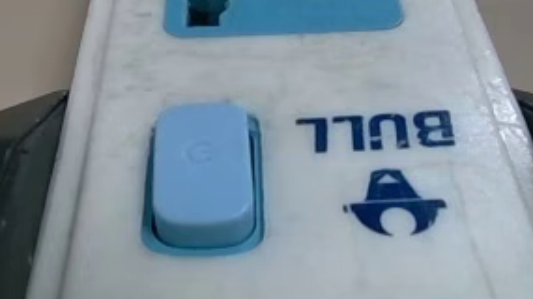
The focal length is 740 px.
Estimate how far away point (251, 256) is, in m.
0.07
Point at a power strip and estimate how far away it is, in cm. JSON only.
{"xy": [305, 258], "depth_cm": 7.1}
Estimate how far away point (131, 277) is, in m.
0.07
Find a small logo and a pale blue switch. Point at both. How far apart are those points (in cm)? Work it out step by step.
Small logo: at (388, 191), depth ≈ 7.8 cm
Pale blue switch: at (204, 191), depth ≈ 7.5 cm
Difference in the image plane ≈ 1.9 cm
Depth difference = 7.8 - 7.5 = 0.3 cm
Straight-line distance = sqrt(difference in the image plane^2 + depth difference^2) = sqrt(1.9^2 + 0.3^2) = 1.9 cm
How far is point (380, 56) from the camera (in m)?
0.09
